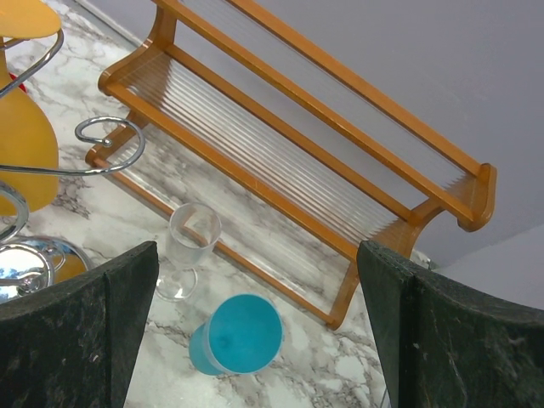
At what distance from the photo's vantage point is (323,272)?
2.025 ft

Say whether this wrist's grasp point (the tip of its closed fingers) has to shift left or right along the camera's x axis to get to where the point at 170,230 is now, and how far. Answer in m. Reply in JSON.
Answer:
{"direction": "left", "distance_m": 0.096}

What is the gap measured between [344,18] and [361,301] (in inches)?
18.72

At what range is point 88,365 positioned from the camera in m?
0.090

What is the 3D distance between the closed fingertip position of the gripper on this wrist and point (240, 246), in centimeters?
44.0

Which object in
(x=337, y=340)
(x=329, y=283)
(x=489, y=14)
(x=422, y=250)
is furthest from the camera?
(x=422, y=250)

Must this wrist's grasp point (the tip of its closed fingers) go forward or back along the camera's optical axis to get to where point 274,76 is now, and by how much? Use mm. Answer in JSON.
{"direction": "forward", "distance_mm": 220}

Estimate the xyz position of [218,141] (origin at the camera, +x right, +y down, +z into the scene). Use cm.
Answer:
(-9.5, -11.1, 58.1)

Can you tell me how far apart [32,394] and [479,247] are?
74.3 centimetres

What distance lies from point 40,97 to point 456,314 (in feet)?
2.317

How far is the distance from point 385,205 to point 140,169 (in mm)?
419

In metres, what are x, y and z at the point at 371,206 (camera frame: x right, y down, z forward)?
(0.164, 0.001, 0.563)

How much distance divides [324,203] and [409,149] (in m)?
0.222

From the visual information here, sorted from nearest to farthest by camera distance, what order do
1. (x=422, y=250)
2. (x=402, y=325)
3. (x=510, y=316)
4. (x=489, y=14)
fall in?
(x=510, y=316), (x=402, y=325), (x=489, y=14), (x=422, y=250)

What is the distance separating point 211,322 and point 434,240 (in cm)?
53.5

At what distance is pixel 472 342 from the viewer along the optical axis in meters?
0.067

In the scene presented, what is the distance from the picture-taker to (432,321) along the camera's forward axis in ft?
0.272

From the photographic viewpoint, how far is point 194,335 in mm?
475

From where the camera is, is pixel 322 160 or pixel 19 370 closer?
pixel 19 370

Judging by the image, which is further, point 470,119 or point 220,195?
point 220,195

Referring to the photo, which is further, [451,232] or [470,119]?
[451,232]

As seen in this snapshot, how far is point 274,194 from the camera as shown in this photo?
0.464m

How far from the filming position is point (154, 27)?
0.471m

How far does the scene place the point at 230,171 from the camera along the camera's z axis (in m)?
0.452

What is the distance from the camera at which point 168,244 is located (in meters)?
0.359

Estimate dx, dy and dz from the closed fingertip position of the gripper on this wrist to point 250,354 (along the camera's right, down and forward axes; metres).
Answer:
(-0.021, 0.161, 0.253)

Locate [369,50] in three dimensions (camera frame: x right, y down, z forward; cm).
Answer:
(14.7, -23.7, 50.9)
